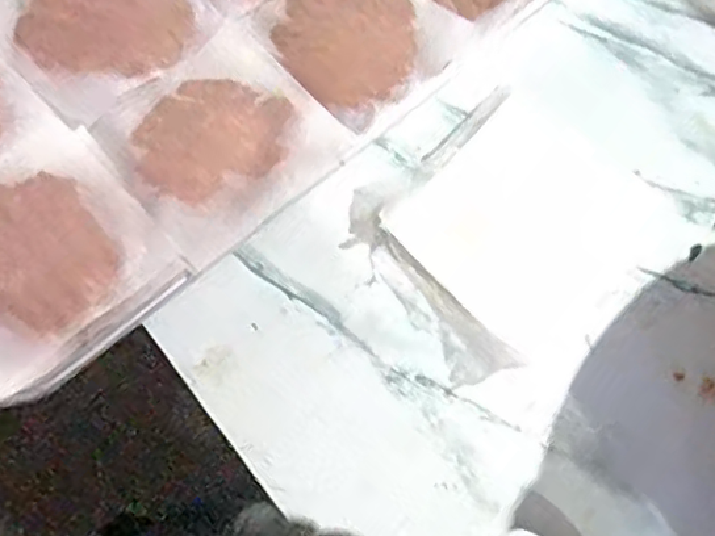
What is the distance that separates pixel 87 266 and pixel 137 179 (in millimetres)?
52

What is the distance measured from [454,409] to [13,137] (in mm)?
275

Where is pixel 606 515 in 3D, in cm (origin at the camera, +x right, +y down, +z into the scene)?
(12.3, 12.2, 35.6)

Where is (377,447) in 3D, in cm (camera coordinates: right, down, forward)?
(1.0, 9.0, 37.1)

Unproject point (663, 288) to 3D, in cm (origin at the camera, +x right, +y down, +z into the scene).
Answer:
(16.7, 1.1, 39.3)

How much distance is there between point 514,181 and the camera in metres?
0.41

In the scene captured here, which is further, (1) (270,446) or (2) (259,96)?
(2) (259,96)

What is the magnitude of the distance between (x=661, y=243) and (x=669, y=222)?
0.048 ft

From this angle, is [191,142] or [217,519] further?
[191,142]

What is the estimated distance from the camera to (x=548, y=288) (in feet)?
1.30

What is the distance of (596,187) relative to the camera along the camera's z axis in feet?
1.36

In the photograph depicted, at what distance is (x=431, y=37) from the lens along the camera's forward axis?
16.33 inches

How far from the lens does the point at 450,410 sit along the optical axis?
0.38 m

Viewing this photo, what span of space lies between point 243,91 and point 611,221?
219 millimetres

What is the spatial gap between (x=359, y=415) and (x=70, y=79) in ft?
0.79

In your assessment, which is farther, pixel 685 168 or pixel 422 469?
pixel 685 168

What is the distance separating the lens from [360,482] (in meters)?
0.36

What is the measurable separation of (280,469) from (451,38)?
0.25 meters

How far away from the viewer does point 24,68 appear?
415 mm

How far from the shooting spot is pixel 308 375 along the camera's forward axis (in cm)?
38.3

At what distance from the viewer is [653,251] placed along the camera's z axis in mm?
401
